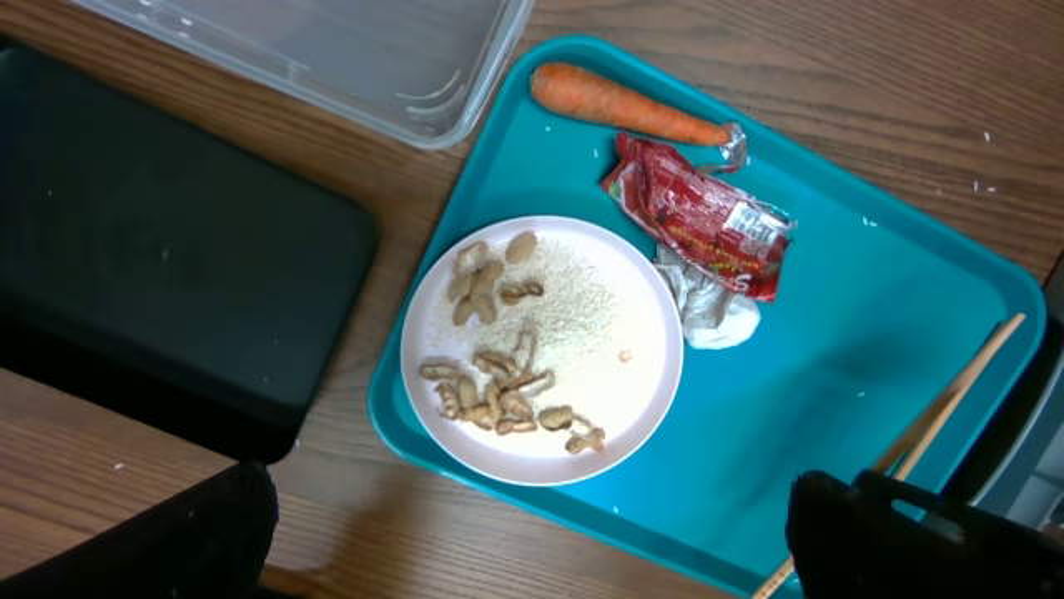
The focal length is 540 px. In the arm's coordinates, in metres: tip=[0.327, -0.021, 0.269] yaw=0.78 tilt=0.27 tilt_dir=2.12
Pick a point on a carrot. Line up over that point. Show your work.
Carrot: pixel (577, 94)
Where the gripper would land: (507, 273)
Error right in the image ~ 0.041 m
Error up in the image ~ 0.110 m
Image right, in the arm's axes = (cos(yaw), sin(yaw)) = (cos(0.78), sin(0.78)) = (0.711, 0.703)
Image up, in the arm's axes = (-sin(yaw), cos(yaw)) = (-0.703, 0.711)
Move = error right * image right + error up * image up = 0.041 * (0.711, 0.703) + 0.110 * (-0.703, 0.711) = (-0.048, 0.107) m
New position = tip + move = (0.327, -0.021) + (-0.048, 0.107) = (0.279, 0.086) m
Distance to move = sqrt((-0.048)**2 + 0.107**2) = 0.117 m
Lined up already (within 0.02 m)? 0.117 >= 0.02, so no
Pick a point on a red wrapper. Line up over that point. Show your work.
Red wrapper: pixel (700, 215)
Where the gripper would land: (507, 273)
Error right in the image ~ 0.123 m
Error up in the image ~ 0.039 m
Image right, in the arm's axes = (cos(yaw), sin(yaw)) = (cos(0.78), sin(0.78)) = (0.711, 0.703)
Image up, in the arm's axes = (-sin(yaw), cos(yaw)) = (-0.703, 0.711)
Move = error right * image right + error up * image up = 0.123 * (0.711, 0.703) + 0.039 * (-0.703, 0.711) = (0.060, 0.114) m
New position = tip + move = (0.327, -0.021) + (0.060, 0.114) = (0.387, 0.093) m
Distance to move = sqrt(0.060**2 + 0.114**2) = 0.129 m
Lined up already (within 0.02 m)? 0.129 >= 0.02, so no
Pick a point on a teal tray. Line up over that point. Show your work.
Teal tray: pixel (795, 401)
Where the gripper would land: (507, 273)
Error right in the image ~ 0.210 m
Error up in the image ~ -0.096 m
Image right, in the arm's axes = (cos(yaw), sin(yaw)) = (cos(0.78), sin(0.78)) = (0.711, 0.703)
Image up, in the arm's axes = (-sin(yaw), cos(yaw)) = (-0.703, 0.711)
Move = error right * image right + error up * image up = 0.210 * (0.711, 0.703) + (-0.096) * (-0.703, 0.711) = (0.217, 0.079) m
New position = tip + move = (0.327, -0.021) + (0.217, 0.079) = (0.544, 0.058) m
Distance to move = sqrt(0.217**2 + 0.079**2) = 0.231 m
Lined up already (within 0.02 m)? 0.231 >= 0.02, so no
